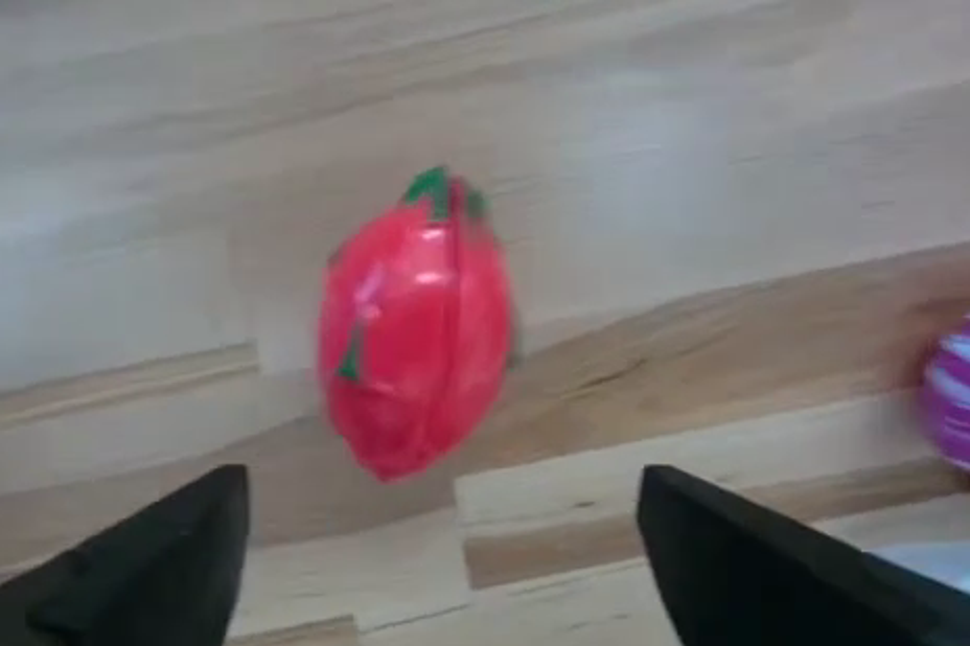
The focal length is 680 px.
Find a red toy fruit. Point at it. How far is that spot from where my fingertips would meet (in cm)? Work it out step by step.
Where the fingertips would meet: at (461, 500), depth ~ 11.0 cm
Red toy fruit: at (414, 320), depth ~ 14.7 cm
Forward = object depth - fingertip depth = 14.7 - 11.0 = 3.7 cm
Right of the fingertips ~ -0.7 cm
Down from the fingertips ~ -3.2 cm
Distance = sqrt(forward**2 + right**2 + down**2) = sqrt(3.7**2 + (-0.7)**2 + (-3.2)**2) = 4.9 cm
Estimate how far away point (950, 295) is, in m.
0.198
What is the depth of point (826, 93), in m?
0.174
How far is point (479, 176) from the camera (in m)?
0.176
